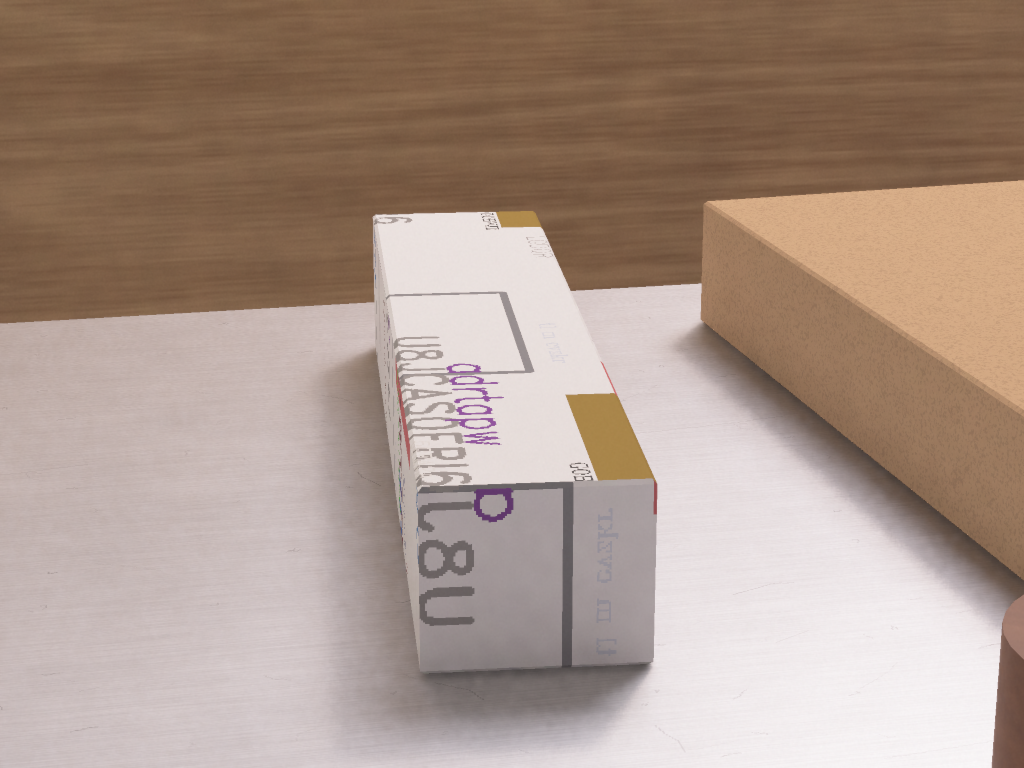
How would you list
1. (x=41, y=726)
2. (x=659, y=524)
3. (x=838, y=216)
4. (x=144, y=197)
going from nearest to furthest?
(x=41, y=726), (x=659, y=524), (x=838, y=216), (x=144, y=197)

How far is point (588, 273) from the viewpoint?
90.7 cm

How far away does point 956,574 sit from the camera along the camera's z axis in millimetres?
446

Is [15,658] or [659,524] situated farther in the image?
[659,524]

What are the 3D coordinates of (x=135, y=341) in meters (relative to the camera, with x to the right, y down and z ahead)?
(-0.100, -0.011, 0.594)

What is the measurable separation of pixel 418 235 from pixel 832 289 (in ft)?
0.346

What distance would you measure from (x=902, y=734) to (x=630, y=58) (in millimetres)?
537

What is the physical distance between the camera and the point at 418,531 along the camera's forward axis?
39.3 cm

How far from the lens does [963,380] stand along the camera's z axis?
45.9 centimetres

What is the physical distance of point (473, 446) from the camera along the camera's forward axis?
0.411m

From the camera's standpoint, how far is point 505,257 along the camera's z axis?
0.538 meters

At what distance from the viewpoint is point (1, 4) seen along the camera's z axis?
828 mm

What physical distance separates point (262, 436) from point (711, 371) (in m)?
0.120

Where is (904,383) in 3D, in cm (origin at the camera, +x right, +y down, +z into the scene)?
(8.5, 0.0, 48.7)

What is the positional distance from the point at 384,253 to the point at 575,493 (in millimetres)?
161

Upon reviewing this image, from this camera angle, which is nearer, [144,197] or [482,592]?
[482,592]

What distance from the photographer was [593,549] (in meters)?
0.397

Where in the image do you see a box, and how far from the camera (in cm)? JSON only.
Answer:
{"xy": [508, 453], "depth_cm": 40.7}
